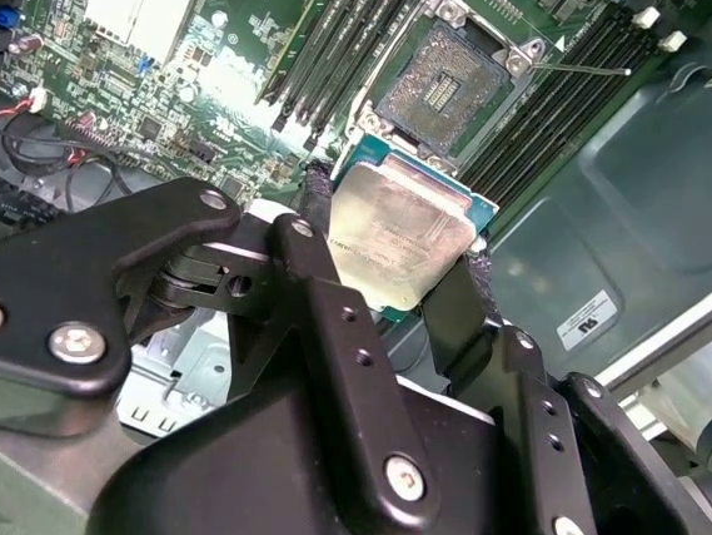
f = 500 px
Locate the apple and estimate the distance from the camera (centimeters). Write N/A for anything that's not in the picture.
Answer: N/A
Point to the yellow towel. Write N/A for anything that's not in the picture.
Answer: N/A
At which pixel can you see the cpu, and how far away, in centimeters? Write N/A for anything that's not in the picture.
Answer: [404, 219], 14.1 cm
